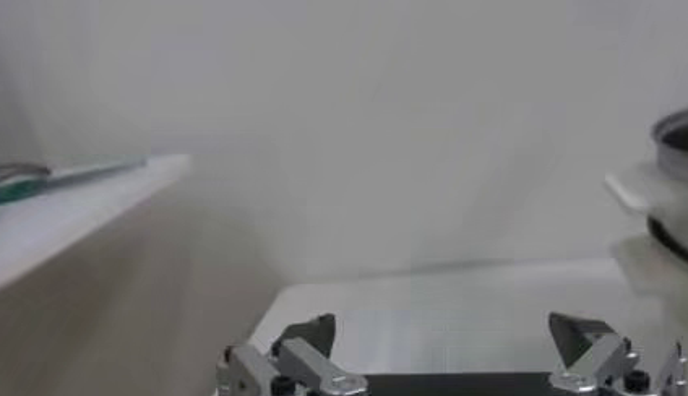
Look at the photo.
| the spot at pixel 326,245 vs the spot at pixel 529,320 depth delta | 18.5 cm. |
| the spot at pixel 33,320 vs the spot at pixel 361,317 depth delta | 22.6 cm. |
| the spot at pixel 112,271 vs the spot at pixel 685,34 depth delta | 23.6 cm. |
